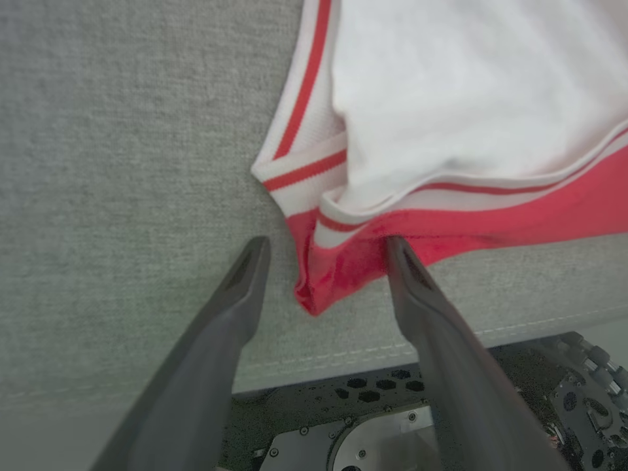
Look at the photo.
[INFO] viewer distance to the white sleeve at 485,85: 104 mm
[INFO] viewer distance to point 75,41: 77 mm
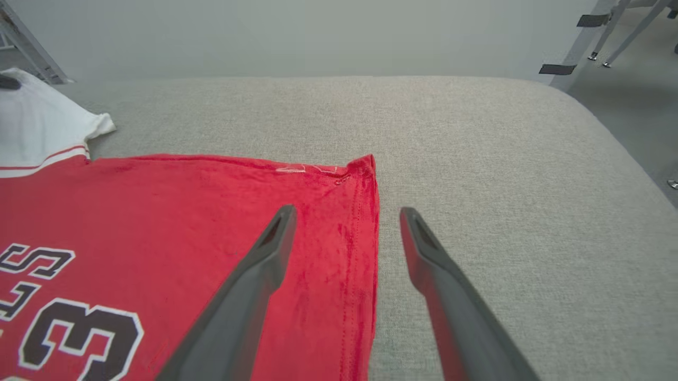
[INFO] viewer distance to the red hem at 365,254: 179 mm
[INFO] viewer distance to the pale wall at 296,37: 513 mm
